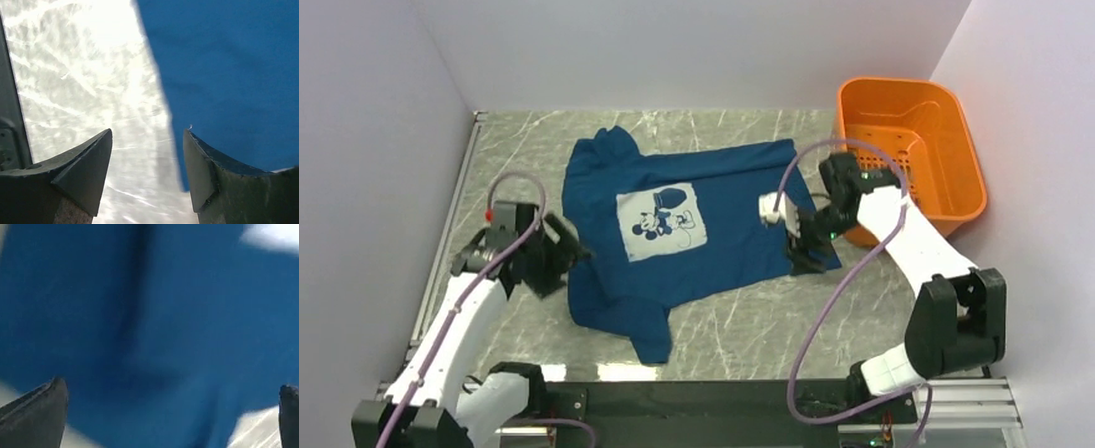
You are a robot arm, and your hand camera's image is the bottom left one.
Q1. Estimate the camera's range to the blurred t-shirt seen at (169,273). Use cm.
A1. 24.8 cm

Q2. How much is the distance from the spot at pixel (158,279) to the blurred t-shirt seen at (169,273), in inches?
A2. 0.4 in

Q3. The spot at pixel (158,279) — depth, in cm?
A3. 24.3 cm

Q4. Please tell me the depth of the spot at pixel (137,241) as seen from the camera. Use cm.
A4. 22.7 cm

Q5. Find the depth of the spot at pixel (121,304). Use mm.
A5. 242 mm

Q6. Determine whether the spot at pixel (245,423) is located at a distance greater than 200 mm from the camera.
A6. yes

